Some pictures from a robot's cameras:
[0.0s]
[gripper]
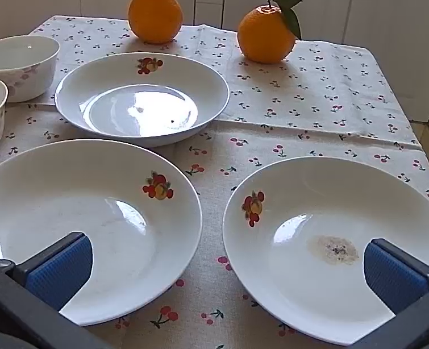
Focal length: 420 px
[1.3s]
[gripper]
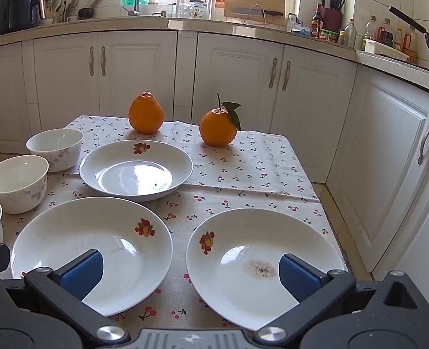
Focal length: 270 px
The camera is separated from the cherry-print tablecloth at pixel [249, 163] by 553 millimetres.
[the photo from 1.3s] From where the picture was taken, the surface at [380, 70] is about 913 millimetres away.
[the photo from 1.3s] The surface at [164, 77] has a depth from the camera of 1178 millimetres.
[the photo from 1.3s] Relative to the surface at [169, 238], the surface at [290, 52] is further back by 813 millimetres.
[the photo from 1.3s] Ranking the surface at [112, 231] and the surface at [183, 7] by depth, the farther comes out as the surface at [183, 7].
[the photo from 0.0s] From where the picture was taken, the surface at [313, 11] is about 1176 millimetres away.
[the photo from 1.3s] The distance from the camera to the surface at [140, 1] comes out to 1365 millimetres.
